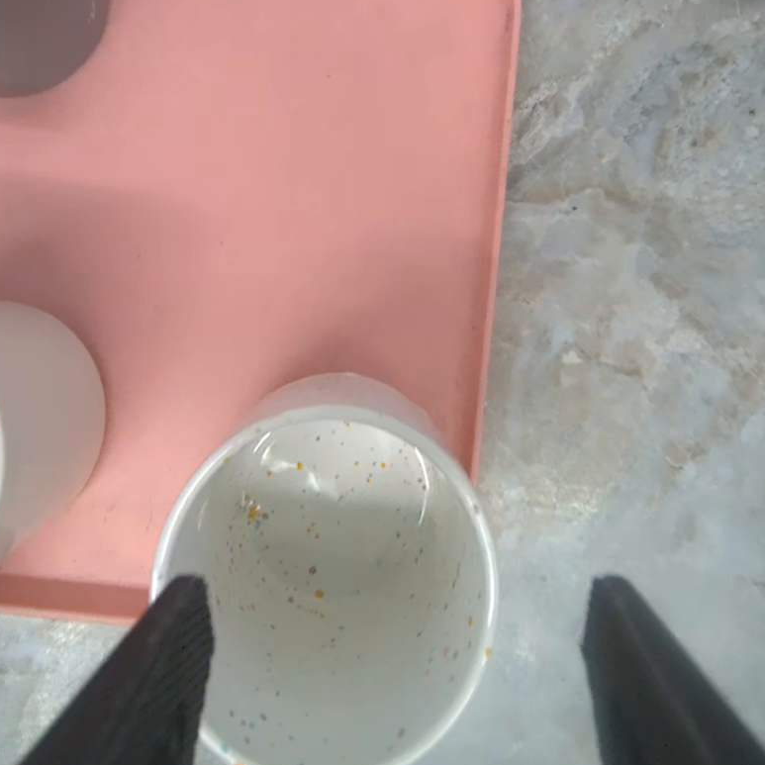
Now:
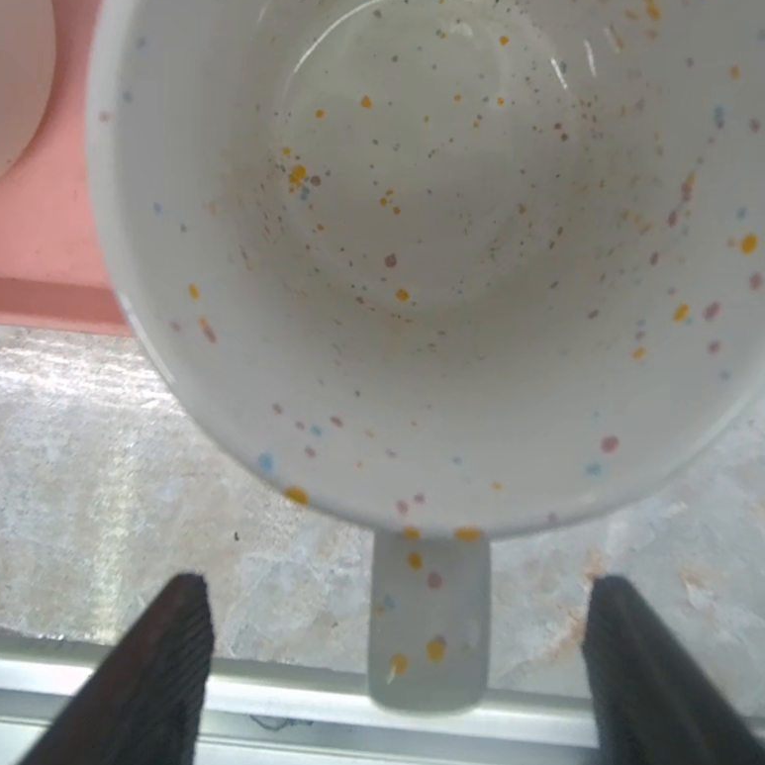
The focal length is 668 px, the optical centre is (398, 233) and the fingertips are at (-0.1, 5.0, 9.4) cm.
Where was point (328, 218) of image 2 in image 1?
[271, 540]
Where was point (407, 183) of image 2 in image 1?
[324, 517]
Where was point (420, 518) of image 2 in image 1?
out of view
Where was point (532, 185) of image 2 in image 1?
[404, 519]
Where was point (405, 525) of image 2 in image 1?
out of view
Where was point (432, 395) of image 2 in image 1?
[323, 690]
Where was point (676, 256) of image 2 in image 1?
[451, 611]
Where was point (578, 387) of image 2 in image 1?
[398, 690]
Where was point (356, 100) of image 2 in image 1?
[293, 464]
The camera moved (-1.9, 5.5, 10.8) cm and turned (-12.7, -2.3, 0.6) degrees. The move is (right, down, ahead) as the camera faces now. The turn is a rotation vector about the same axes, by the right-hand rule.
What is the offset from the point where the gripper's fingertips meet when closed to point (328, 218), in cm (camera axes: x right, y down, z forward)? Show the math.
In image 1: (271, 540)
Lens distortion: small, but non-square pixels can throw off triangulation
Depth by eye ≈ 16.5 cm
Right of the camera = (x - centre x) · depth / focal length = (328 - 398) · 16.5 / 668 = -1.7 cm
Down from the camera = (y - centre y) · depth / focal length = (218 - 233) · 16.5 / 668 = -0.4 cm
Offset = (right, down, depth) - fingertips = (-1.7, -0.4, 16.5) - (-0.1, 5.0, 9.4) = (-1.6, -5.4, 7.1) cm
If I closed now, would that point be between the fingertips? no
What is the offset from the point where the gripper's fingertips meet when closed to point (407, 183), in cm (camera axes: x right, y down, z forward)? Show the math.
In image 1: (324, 517)
Lens distortion: small, but non-square pixels can throw off triangulation
Depth by eye ≈ 16.4 cm
Right of the camera = (x - centre x) · depth / focal length = (407 - 398) · 16.4 / 668 = 0.2 cm
Down from the camera = (y - centre y) · depth / focal length = (183 - 233) · 16.4 / 668 = -1.2 cm
Offset = (right, down, depth) - fingertips = (0.2, -1.2, 16.4) - (-0.1, 5.0, 9.4) = (0.3, -6.2, 7.0) cm
If I closed now, would that point be between the fingertips? no
